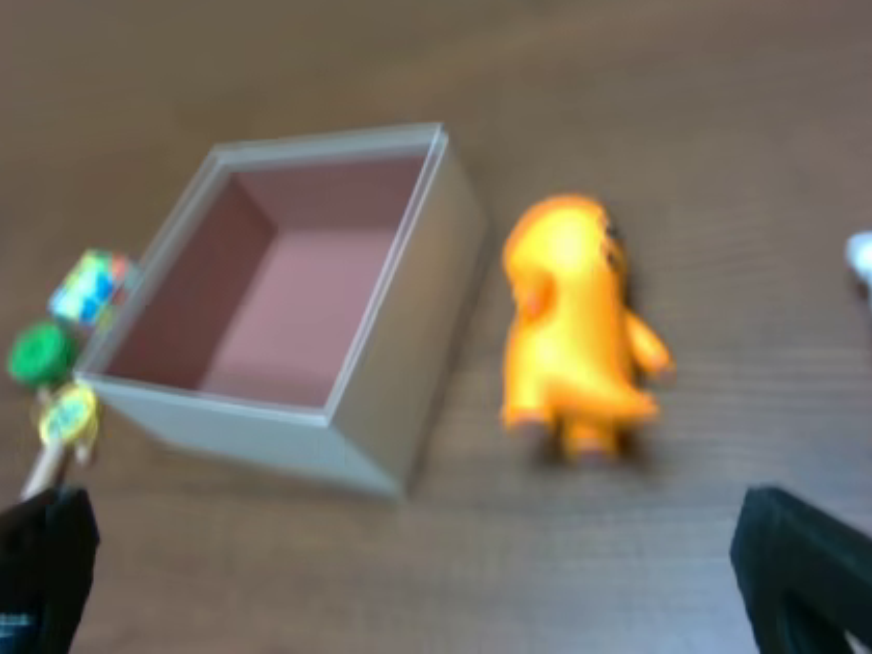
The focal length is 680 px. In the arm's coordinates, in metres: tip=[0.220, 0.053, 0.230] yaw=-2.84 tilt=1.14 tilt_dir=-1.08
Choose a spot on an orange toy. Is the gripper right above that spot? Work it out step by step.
Orange toy: at (584, 343)
Spot straight below the gripper: below the image
Offset right in the image ≈ 0.013 m
Offset up in the image ≈ 0.142 m
Image right, in the arm's axes = (cos(yaw), sin(yaw)) = (cos(-2.84), sin(-2.84)) = (-0.955, -0.297)
Image up, in the arm's axes = (-sin(yaw), cos(yaw)) = (0.297, -0.955)
Move = offset right × image right + offset up × image up = 0.013 × (-0.955, -0.297) + 0.142 × (0.297, -0.955) = (0.030, -0.139) m
Goal = tip + move = (0.220, 0.053) + (0.030, -0.139) = (0.250, -0.086) m
Length of the move = √(0.030² + (-0.139)²) = 0.142 m
Lined up (within 0.02 m)? 0.142 ≥ 0.02, so no
